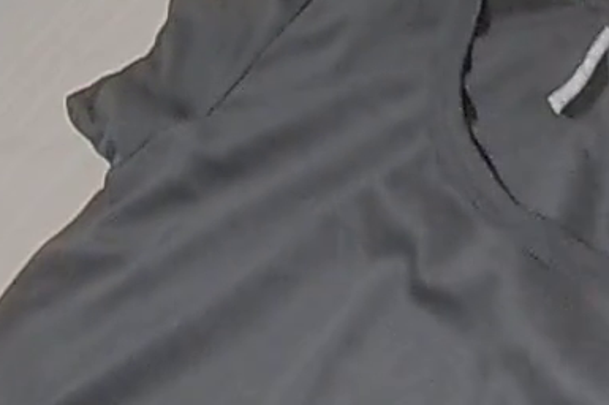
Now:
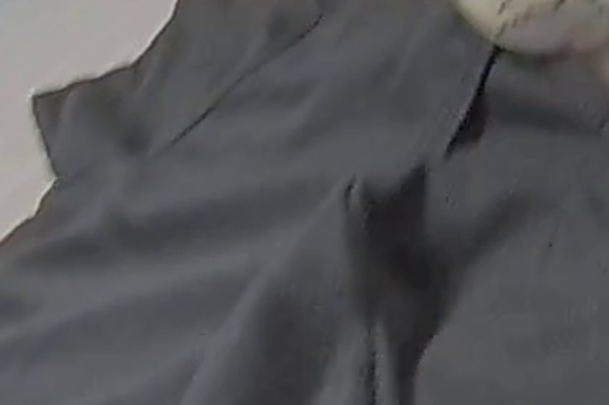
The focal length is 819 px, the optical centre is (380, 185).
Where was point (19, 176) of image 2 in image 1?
[61, 173]
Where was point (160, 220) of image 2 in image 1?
[239, 151]
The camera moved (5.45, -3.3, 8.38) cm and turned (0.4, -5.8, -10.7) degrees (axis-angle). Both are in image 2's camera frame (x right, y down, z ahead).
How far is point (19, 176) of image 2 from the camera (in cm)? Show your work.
Match in image 1: (61, 173)
Lens distortion: too large to triangulate
Depth by eye ≈ 44.5 cm
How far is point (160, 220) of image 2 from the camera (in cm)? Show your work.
Match in image 1: (239, 151)
Lens distortion: small
With the camera's turn undone = (239, 151) rotated by (-0.4, 5.8, 10.7) degrees = (331, 139)
Disparity in x = 331 - 160 = 171 px
Pixels from centre = 331 - 380 = -49 px
Depth = (focal length × move right - pixels from centre × move ahead) / disparity = (819 × 5.45 - (-49) × 8.38) / 171 = (4463.55 - (-410.62)) / 171 = 4874.17 / 171 = 28.5 cm
